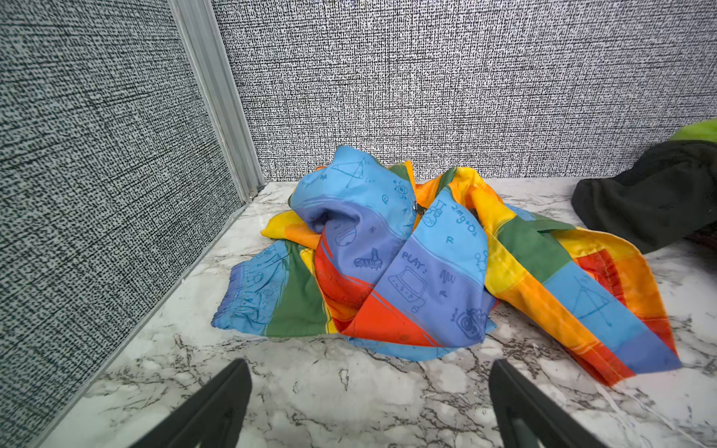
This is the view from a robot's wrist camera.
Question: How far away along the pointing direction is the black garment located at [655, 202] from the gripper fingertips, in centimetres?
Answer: 19.5 cm.

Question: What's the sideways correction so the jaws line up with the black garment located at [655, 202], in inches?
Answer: 12.8 in to the right.

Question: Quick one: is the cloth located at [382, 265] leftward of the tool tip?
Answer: No.

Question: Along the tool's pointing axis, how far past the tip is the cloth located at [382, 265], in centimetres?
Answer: 9.6 cm.

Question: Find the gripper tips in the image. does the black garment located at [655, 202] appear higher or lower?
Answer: Higher.

